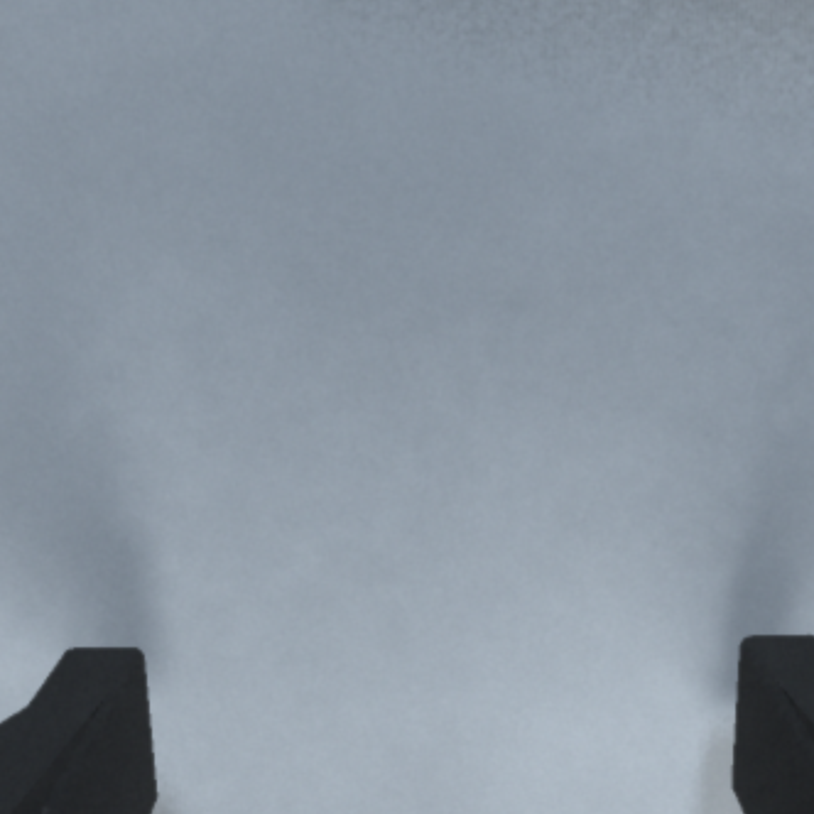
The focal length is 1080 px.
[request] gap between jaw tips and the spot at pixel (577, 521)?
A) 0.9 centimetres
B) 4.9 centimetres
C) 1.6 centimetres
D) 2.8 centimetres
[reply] D
